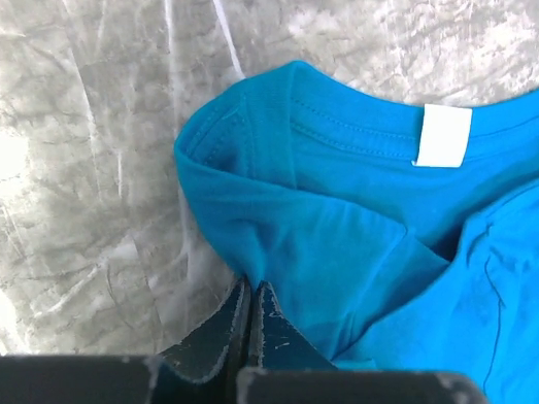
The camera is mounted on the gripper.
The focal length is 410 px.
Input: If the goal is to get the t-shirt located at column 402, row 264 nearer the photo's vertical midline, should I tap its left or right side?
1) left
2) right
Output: 2
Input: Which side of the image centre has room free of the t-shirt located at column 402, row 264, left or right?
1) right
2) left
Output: 2
